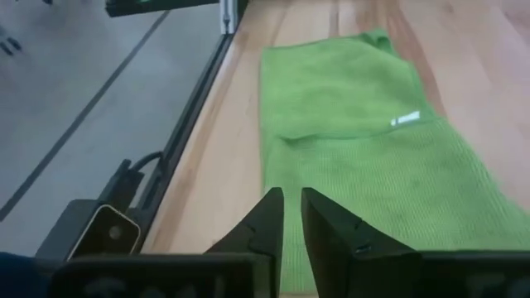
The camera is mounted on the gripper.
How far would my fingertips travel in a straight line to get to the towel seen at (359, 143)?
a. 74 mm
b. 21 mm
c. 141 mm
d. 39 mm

c

